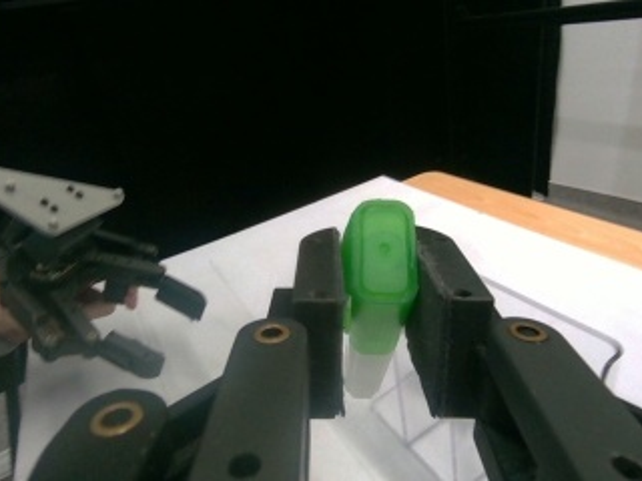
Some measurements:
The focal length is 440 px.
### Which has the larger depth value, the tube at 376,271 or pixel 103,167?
Pixel 103,167

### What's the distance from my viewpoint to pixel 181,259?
Around 54.7 centimetres

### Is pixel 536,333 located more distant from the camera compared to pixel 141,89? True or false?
False

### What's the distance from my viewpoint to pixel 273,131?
Around 109.9 centimetres

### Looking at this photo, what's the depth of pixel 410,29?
Around 119.5 centimetres

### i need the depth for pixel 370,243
Around 9.3 centimetres

